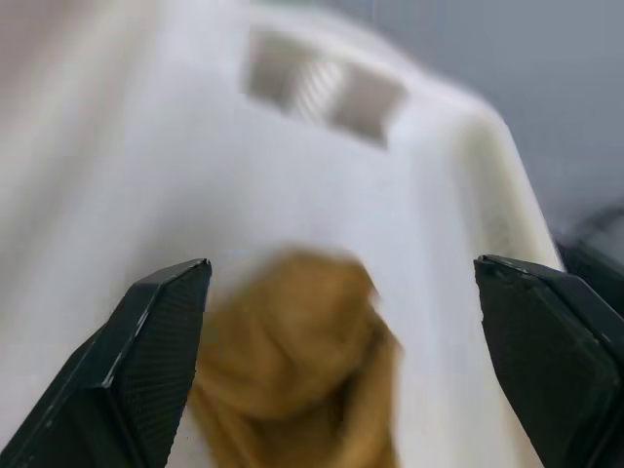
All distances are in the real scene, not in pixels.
Measured point to point, point [584, 284] and point [151, 352] are eight centimetres apart.
Point [151, 352] has a depth from the camera of seven centimetres.
From where the picture was taken, point [538, 428] is about seven centimetres away.
The real-world distance between point [552, 400] and point [79, 350] is approximately eight centimetres.
Depth-wise, of point [229, 449] and point [552, 400], the nearer is point [552, 400].
